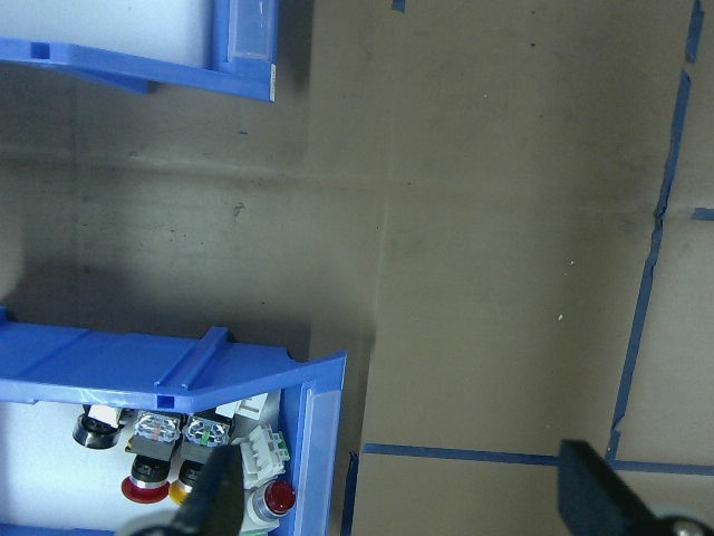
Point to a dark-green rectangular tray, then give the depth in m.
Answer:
I can't tell, because I don't see any dark-green rectangular tray.
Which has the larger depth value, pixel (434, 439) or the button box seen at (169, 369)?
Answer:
Pixel (434, 439) is deeper.
